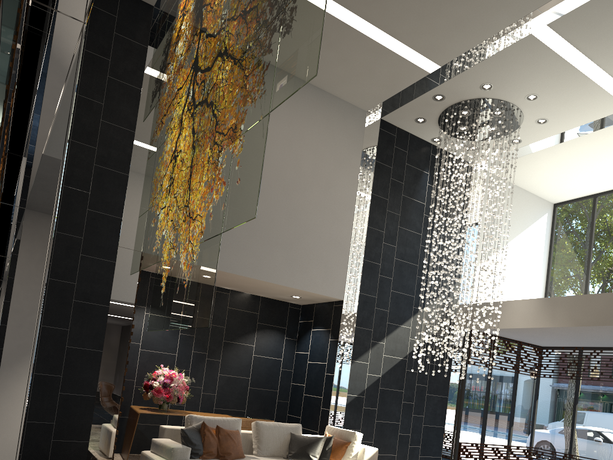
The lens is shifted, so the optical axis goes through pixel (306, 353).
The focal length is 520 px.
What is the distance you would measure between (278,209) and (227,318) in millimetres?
2040

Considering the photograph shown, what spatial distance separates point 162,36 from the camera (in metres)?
5.22

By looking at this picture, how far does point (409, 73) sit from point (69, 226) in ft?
16.6

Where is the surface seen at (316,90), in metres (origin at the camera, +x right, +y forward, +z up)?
(0.16, 7.94, 4.05)

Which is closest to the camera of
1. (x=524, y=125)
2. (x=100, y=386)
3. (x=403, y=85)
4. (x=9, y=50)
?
(x=9, y=50)

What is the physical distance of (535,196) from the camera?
10.9 m

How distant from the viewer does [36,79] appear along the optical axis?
82.6 inches

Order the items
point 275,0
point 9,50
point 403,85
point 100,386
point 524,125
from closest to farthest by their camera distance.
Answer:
point 9,50 < point 275,0 < point 100,386 < point 403,85 < point 524,125

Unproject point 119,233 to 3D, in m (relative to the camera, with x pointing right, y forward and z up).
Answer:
(-2.33, 6.43, 1.50)

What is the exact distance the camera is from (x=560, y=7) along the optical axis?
5.79 m

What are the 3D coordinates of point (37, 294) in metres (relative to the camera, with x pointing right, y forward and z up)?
(-1.10, 2.12, 0.24)

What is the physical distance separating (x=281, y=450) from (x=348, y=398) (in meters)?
2.11

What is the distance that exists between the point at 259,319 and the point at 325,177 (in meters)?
2.58

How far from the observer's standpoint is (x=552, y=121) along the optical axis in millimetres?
8075

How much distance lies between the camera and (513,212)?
10.5 metres

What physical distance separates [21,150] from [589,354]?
10.5 meters

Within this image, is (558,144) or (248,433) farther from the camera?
(558,144)

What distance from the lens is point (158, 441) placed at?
5.71 m

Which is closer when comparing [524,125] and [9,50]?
[9,50]

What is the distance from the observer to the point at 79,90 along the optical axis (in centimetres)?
616

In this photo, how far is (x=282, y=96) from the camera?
8.54ft

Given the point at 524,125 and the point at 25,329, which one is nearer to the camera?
the point at 25,329

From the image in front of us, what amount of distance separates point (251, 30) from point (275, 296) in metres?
5.80
